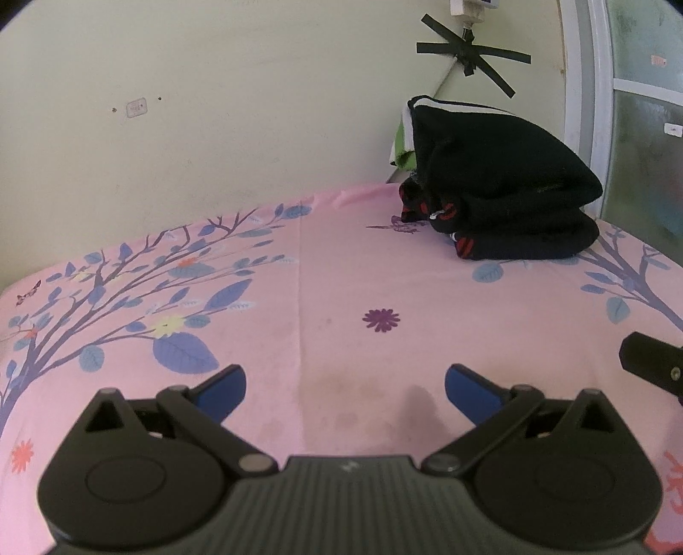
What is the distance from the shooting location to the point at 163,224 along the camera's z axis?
0.427m

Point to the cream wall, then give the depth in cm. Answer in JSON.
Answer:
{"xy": [213, 106], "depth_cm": 35.6}

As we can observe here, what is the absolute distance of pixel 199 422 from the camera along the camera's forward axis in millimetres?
72

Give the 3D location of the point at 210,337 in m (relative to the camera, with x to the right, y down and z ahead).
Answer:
(-0.104, 0.032, 0.219)

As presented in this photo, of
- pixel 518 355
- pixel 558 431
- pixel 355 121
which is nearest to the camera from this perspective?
pixel 558 431

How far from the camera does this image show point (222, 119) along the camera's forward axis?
0.370 meters

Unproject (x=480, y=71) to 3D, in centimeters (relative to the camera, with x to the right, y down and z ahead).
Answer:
(21.5, -36.7, 39.8)

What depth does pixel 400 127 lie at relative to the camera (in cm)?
39.1

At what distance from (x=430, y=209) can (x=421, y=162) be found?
52mm

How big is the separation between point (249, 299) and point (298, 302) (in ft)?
0.147

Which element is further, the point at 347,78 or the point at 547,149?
the point at 347,78

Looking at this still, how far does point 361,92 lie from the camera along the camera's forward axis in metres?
0.392

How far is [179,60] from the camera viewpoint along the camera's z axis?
0.302m

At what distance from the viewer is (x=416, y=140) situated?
342 mm

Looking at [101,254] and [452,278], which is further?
[101,254]

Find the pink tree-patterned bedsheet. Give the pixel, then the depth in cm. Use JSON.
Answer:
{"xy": [341, 290], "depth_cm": 26.1}

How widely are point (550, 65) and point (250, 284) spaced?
65.6cm

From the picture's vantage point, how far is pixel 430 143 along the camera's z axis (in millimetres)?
322

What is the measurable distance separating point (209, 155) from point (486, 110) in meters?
0.387
